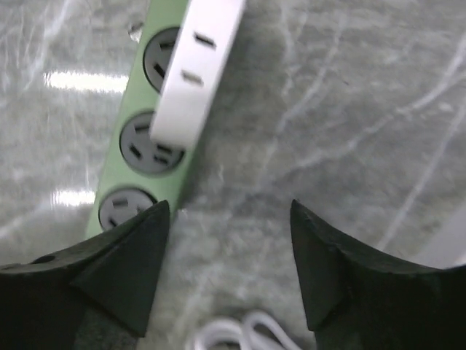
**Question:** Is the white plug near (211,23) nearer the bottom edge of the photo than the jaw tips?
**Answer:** no

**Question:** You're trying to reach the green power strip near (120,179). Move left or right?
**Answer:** left

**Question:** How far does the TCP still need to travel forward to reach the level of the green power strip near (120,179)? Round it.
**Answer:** ~2 cm

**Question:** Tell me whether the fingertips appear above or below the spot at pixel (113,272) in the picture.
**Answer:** above

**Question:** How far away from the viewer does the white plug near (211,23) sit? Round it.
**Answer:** ~9 cm

